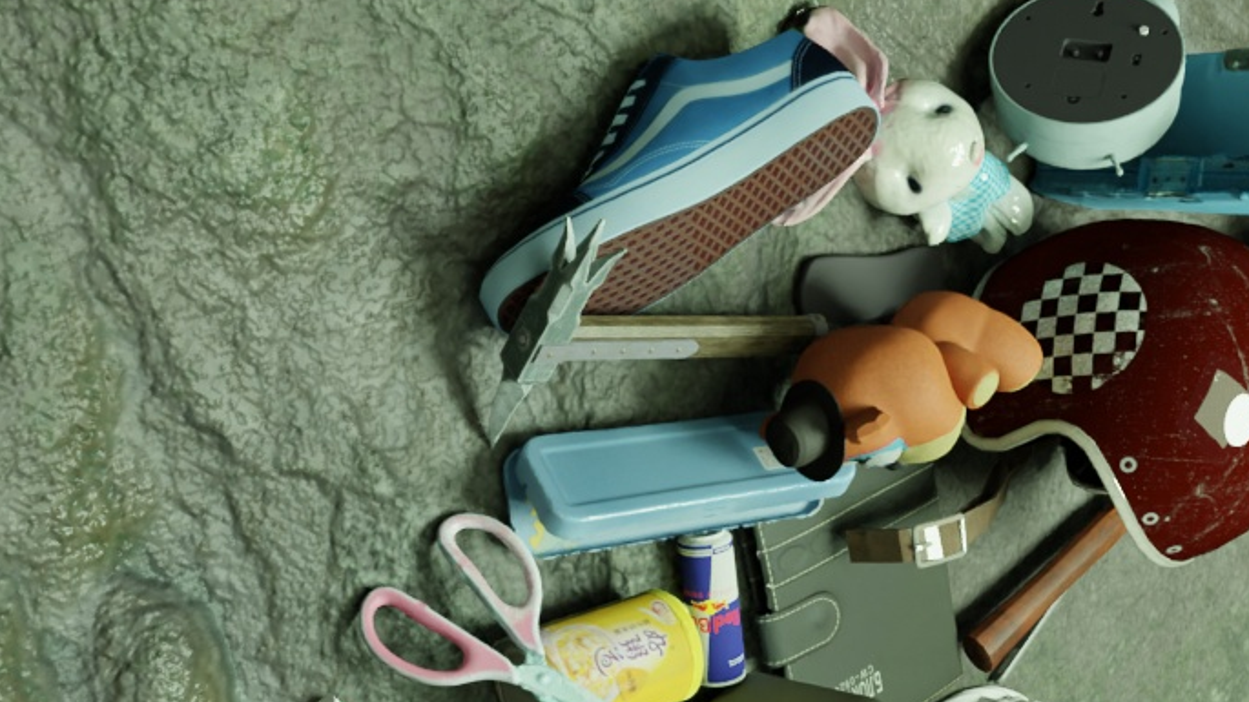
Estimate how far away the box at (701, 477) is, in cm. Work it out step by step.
Endpoints: (509, 519), (856, 466)
Physical size: about 20.1 cm
Apparent size = sqrt((856 - 509)^2 + (519 - 466)^2) = 351 px
Focal length: about 1670 px
Depth = focal length * physical size / apparent size = 1670 * 20.1 / 351 = 95.6 cm
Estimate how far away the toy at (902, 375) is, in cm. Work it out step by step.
Endpoints: (767, 444), (1031, 334)
Physical size: about 16.5 cm
Apparent size = sqrt((1031 - 767)^2 + (444 - 334)^2) = 286 px
Depth = focal length * physical size / apparent size = 1670 * 16.5 / 286 = 96.3 cm
